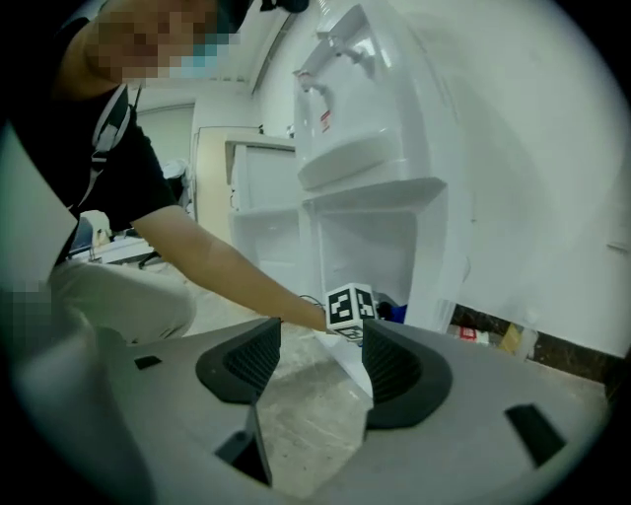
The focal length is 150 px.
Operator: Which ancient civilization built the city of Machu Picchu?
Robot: Machu Picchu was built by the Inca.
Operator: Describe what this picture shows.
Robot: A fisheye view over a gripper's two dark ridged jaws shows a crouching person in a black top reaching toward a cube with black-and-white markers, beside a glossy white fixture in a white-walled room.
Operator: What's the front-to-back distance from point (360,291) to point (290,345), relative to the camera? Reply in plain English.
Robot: The extra depth of point (290,345) over point (360,291) is 14.5cm.
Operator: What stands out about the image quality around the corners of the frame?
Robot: Dark corners with fisheye distortion.
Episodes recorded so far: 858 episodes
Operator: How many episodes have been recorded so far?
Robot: So far, 858 episodes have been recorded.
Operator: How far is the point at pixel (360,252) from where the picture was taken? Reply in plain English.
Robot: The point at pixel (360,252) appears at a camera distance of 41.4cm.
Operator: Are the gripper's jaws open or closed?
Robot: The gripper's jaws are open, with a gap between them.
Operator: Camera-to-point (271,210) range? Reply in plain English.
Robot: Point (271,210) has a depth from the camera of 41.3cm.
